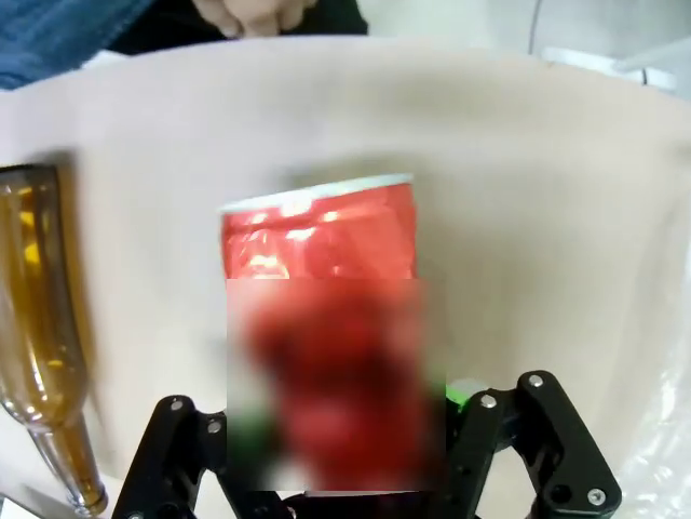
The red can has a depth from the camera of 4.2 inches.
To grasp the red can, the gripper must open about 1.9 inches.
